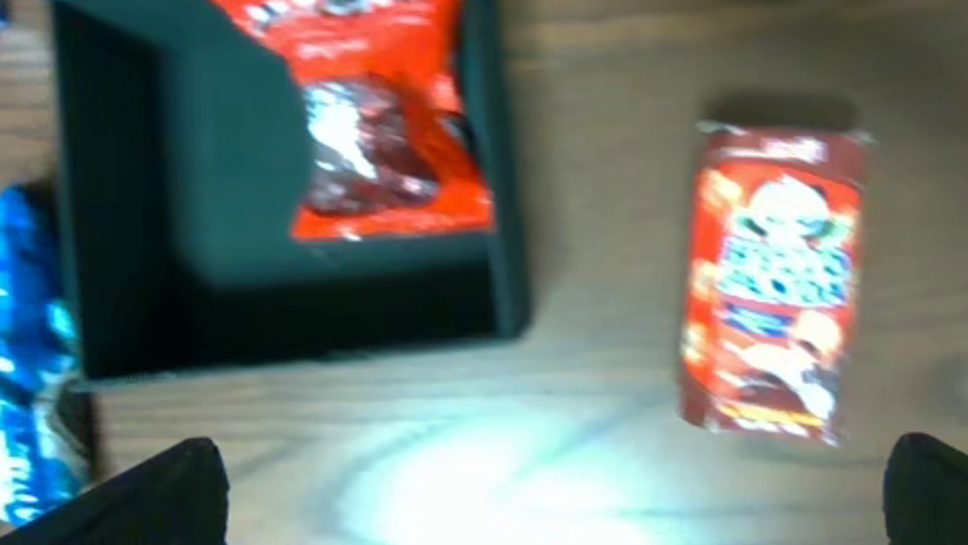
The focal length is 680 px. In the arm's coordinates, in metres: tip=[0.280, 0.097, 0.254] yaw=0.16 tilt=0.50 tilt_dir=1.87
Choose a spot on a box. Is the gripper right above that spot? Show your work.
Box: pixel (202, 294)
Going straight down, the gripper lands at: (587, 339)
Gap right in the picture ≈ -0.212 m
Gap up in the picture ≈ 0.022 m
Picture right, in the arm's axes = (cos(yaw), sin(yaw)) = (cos(0.16), sin(0.16)) = (0.987, 0.159)
Picture up, in the arm's axes = (-sin(yaw), cos(yaw)) = (-0.159, 0.987)
Move = gap right * picture right + gap up * picture up = -0.212 * (0.987, 0.159) + 0.022 * (-0.159, 0.987) = (-0.213, -0.012) m
Target = tip + move = (0.280, 0.097) + (-0.213, -0.012) = (0.067, 0.085) m
Distance to move = sqrt((-0.213)^2 + (-0.012)^2) = 0.213 m
Lined up (within 0.02 m)? 0.213 >= 0.02, so no
